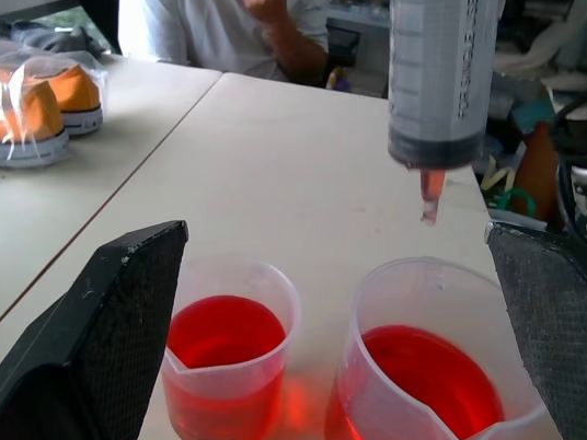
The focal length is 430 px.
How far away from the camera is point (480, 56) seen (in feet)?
0.500

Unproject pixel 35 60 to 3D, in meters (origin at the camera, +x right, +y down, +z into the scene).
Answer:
(-0.256, -0.158, 0.422)

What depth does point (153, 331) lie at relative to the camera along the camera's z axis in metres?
0.080

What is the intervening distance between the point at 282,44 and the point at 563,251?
947mm

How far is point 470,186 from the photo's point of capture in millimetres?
516

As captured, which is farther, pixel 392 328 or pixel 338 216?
pixel 338 216

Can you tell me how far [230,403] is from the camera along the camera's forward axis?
21.2 centimetres

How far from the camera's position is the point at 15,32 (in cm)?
63.6

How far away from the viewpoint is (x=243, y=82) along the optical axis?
2.331 ft

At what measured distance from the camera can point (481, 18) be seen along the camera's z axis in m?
0.145

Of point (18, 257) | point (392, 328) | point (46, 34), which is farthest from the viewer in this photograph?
point (46, 34)

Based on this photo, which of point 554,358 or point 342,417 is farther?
point 342,417

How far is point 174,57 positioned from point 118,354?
93.8 cm

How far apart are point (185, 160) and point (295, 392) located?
29.4 cm

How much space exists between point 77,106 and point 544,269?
502 millimetres

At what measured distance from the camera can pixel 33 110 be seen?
0.414 meters

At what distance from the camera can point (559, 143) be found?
300 millimetres

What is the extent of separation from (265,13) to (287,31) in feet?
0.249

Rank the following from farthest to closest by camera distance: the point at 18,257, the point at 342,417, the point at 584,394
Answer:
the point at 18,257 → the point at 342,417 → the point at 584,394

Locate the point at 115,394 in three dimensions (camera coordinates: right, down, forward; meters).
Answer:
(-0.027, 0.026, 0.066)

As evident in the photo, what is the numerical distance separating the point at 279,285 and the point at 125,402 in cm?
17.0

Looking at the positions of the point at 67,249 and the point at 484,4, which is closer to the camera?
the point at 484,4

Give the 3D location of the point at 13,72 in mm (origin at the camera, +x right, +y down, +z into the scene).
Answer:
(-273, -144, 415)
